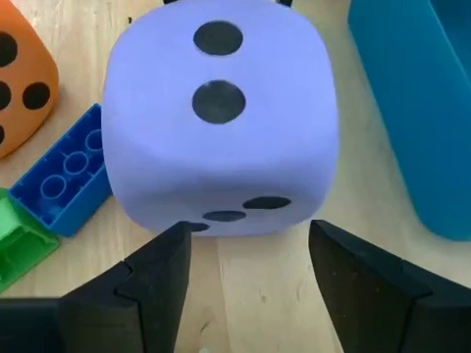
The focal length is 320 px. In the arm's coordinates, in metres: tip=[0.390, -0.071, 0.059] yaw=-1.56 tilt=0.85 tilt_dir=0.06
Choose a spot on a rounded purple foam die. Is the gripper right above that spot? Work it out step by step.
Rounded purple foam die: pixel (220, 126)
Spot straight below the gripper: (245, 266)
Error right in the picture ≈ -0.009 m
Error up in the picture ≈ 0.025 m
Picture right, in the arm's axes = (cos(yaw), sin(yaw)) = (cos(-1.56), sin(-1.56)) = (0.011, -1.000)
Picture up, in the arm's axes = (-sin(yaw), cos(yaw)) = (1.000, 0.011)
Move = error right · picture right + error up · picture up = -0.009 · (0.011, -1.000) + 0.025 · (1.000, 0.011) = (0.025, 0.009) m
Target = tip + move = (0.390, -0.071) + (0.025, 0.009) = (0.415, -0.062) m
Distance to move = √(0.025² + 0.009²) = 0.027 m
Lined up (within 0.02 m)? 0.027 ≥ 0.02, so no
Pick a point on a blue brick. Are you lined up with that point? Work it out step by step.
Blue brick: pixel (61, 190)
Spot straight below the gripper: (245, 266)
Error right in the picture ≈ -0.092 m
Error up in the picture ≈ 0.034 m
Picture right, in the arm's axes = (cos(yaw), sin(yaw)) = (cos(-1.56), sin(-1.56)) = (0.011, -1.000)
Picture up, in the arm's axes = (-sin(yaw), cos(yaw)) = (1.000, 0.011)
Move = error right · picture right + error up · picture up = -0.092 · (0.011, -1.000) + 0.034 · (1.000, 0.011) = (0.033, 0.092) m
Target = tip + move = (0.390, -0.071) + (0.033, 0.092) = (0.423, 0.021) m
Distance to move = √(0.033² + 0.092²) = 0.098 m
Lined up (within 0.02 m)? 0.098 ≥ 0.02, so no
